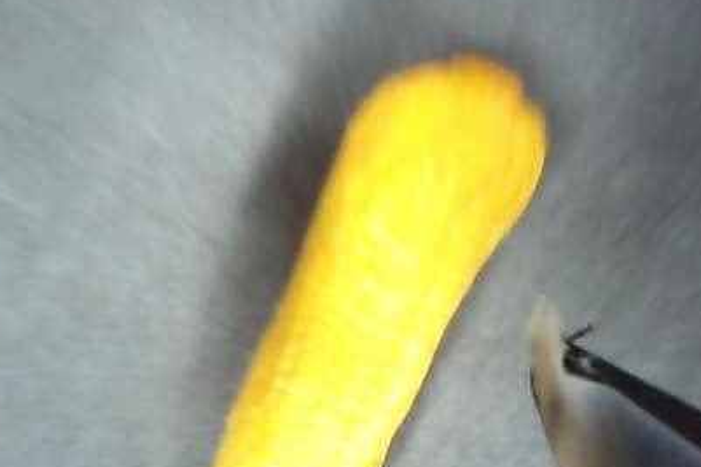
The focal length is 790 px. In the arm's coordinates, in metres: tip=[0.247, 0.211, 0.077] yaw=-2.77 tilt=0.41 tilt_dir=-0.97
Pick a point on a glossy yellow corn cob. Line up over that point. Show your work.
Glossy yellow corn cob: pixel (383, 324)
Spot straight below the gripper: (276, 328)
Error right in the picture: about 0.021 m
Error up in the picture: about 0.002 m
Picture right, in the arm's axes = (cos(yaw), sin(yaw)) = (cos(-2.77), sin(-2.77)) = (-0.932, -0.363)
Picture up, in the arm's axes = (-sin(yaw), cos(yaw)) = (0.363, -0.932)
Move = error right * picture right + error up * picture up = 0.021 * (-0.932, -0.363) + 0.002 * (0.363, -0.932) = (-0.019, -0.009) m
Target = tip + move = (0.247, 0.211) + (-0.019, -0.009) = (0.228, 0.202) m
Length of the move = sqrt((-0.019)^2 + (-0.009)^2) = 0.021 m
Lined up to begin with (within 0.02 m)? 0.021 >= 0.02, so no
